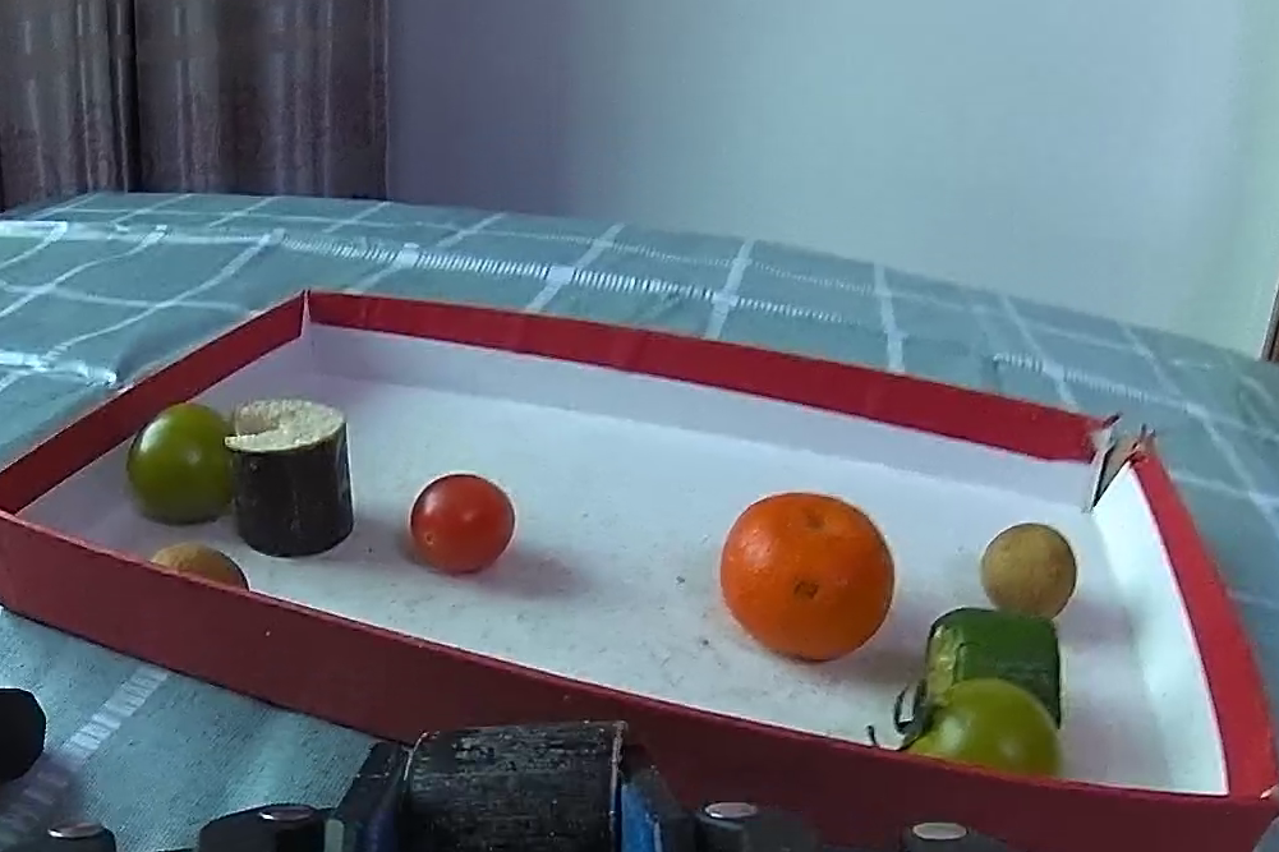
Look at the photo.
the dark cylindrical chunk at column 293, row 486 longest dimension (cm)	5
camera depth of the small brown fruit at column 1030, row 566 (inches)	9
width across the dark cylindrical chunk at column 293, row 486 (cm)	3
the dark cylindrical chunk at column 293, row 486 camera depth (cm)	26
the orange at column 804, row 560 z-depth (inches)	9
